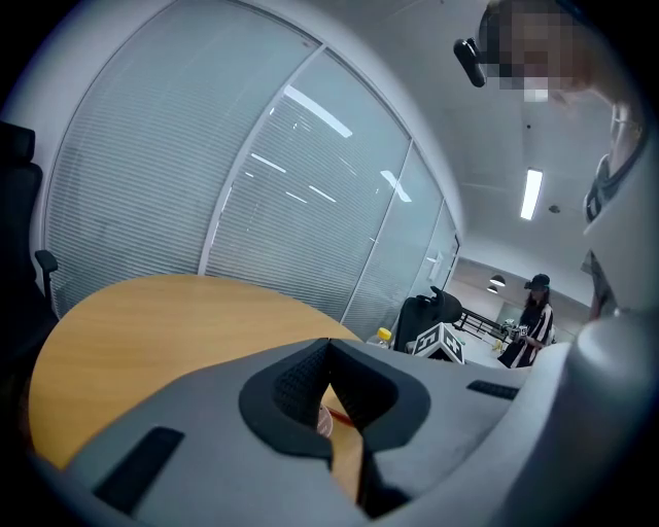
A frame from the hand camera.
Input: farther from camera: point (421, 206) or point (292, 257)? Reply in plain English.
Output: I think point (421, 206).
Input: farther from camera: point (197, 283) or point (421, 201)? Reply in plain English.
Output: I think point (421, 201).
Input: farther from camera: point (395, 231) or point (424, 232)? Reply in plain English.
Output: I think point (424, 232).
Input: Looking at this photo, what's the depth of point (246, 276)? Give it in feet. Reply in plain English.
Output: Its depth is about 2.6 ft.
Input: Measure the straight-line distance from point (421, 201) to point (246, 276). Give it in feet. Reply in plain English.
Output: It's about 5.8 ft.
